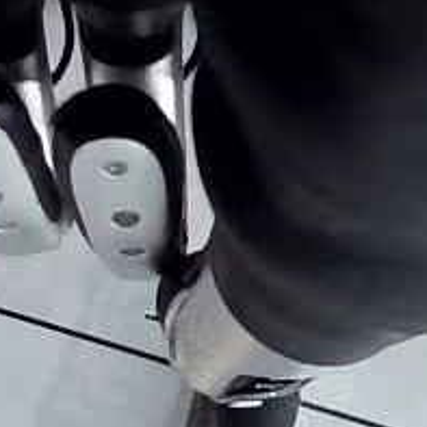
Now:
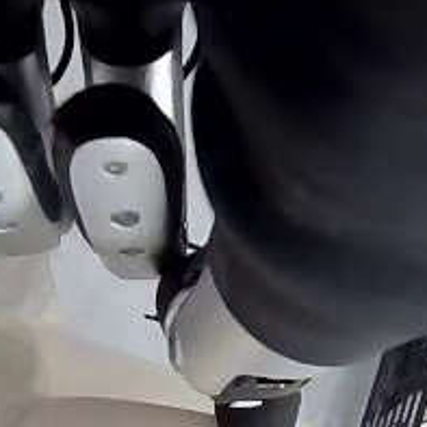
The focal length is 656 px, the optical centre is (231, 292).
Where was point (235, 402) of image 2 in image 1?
on the gripper
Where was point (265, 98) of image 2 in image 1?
on the gripper
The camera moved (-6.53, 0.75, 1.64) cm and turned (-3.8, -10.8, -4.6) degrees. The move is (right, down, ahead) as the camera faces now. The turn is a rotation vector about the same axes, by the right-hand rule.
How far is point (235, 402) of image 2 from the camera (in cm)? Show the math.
Same point in image 1: it moves with the camera, so can't triangulate
Depth by eye ≈ 12.5 cm
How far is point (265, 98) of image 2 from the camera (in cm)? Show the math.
Same point in image 1: it moves with the camera, so can't triangulate
Depth by eye ≈ 6.2 cm
